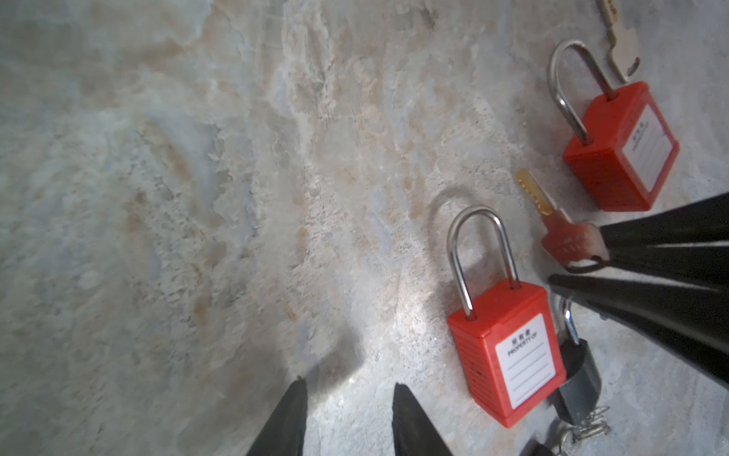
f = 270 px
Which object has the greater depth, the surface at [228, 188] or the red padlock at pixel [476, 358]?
the red padlock at pixel [476, 358]
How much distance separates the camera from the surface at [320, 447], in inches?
about 4.2 in
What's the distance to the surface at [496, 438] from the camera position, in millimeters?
about 142 mm
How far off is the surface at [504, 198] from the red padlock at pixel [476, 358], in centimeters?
about 7.0 cm
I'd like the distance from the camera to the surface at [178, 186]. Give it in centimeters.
about 8.4 cm
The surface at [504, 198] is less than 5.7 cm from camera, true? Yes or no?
no
